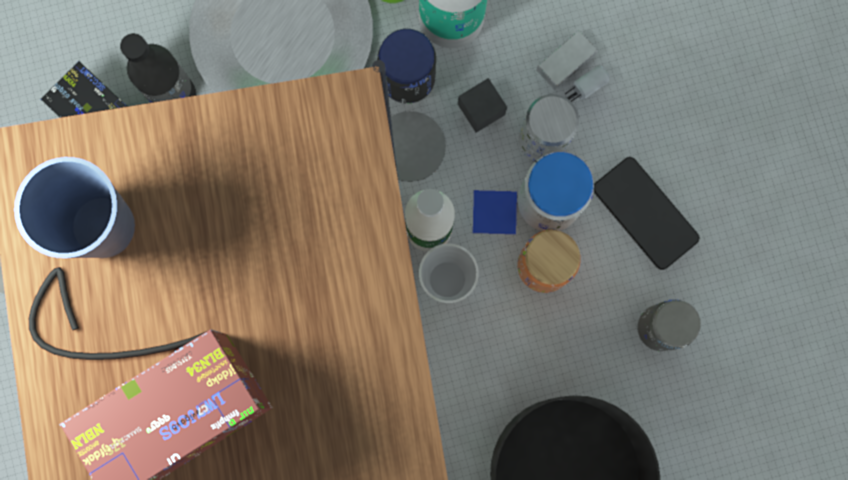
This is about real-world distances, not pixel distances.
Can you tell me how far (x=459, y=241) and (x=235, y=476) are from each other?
717 millimetres

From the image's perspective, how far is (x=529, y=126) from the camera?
58.38 inches

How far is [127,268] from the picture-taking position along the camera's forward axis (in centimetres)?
93.8

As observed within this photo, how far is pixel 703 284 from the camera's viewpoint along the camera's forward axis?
5.184ft

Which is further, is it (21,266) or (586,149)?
(586,149)

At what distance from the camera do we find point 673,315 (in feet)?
4.805

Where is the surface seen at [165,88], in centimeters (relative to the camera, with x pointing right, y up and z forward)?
(-31.7, 18.6, 147.7)

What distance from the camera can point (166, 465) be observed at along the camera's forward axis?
33.28 inches

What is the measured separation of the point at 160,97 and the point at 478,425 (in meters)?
0.580

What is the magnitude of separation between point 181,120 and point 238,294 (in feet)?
0.479

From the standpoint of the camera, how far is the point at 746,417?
5.113 ft

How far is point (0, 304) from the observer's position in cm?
157.5

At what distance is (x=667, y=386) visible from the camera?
1.563 m

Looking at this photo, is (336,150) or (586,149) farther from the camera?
(586,149)

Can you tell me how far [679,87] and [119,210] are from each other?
0.957 m

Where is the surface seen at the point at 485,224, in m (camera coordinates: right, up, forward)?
(0.081, 0.020, 1.586)

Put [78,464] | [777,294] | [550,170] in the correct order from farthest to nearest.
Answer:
[777,294] → [550,170] → [78,464]
